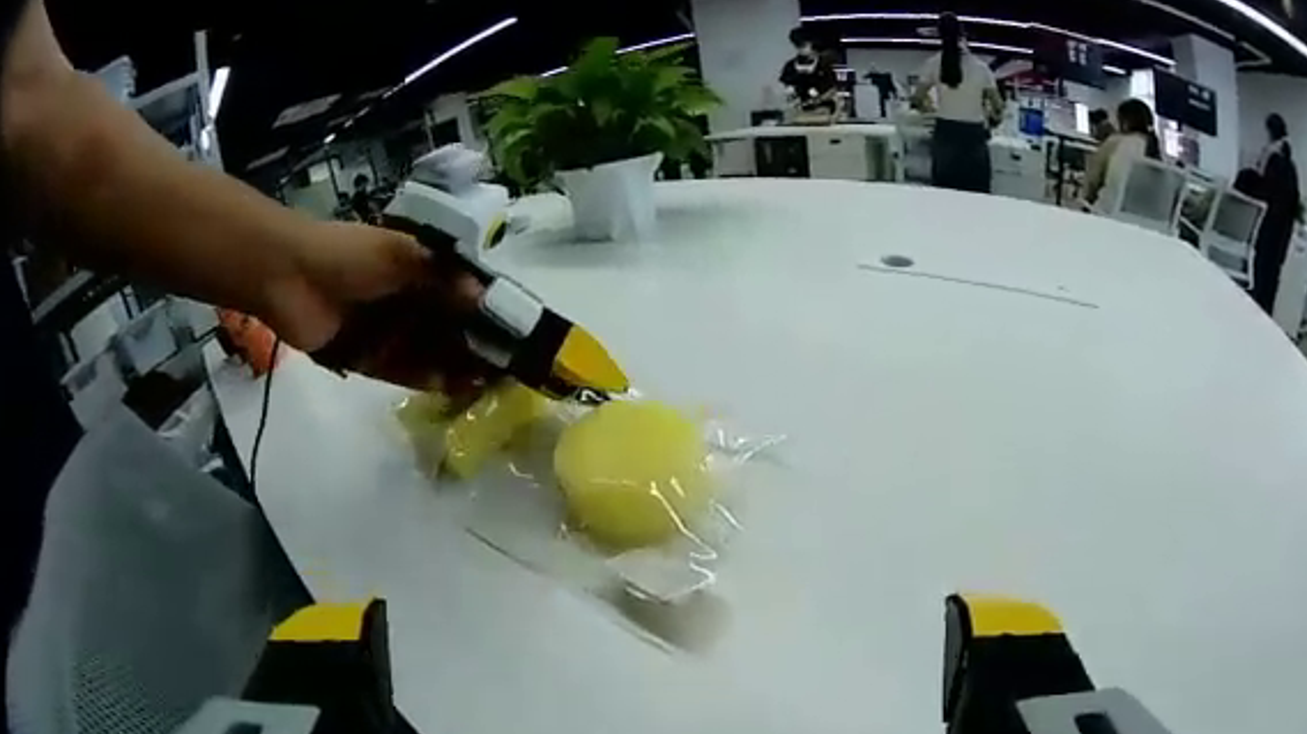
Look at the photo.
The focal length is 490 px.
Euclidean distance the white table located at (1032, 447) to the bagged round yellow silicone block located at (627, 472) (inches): 9.7
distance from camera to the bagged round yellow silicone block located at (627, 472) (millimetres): 227
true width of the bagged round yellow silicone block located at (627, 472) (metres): 0.078
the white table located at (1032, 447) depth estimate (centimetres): 24.0
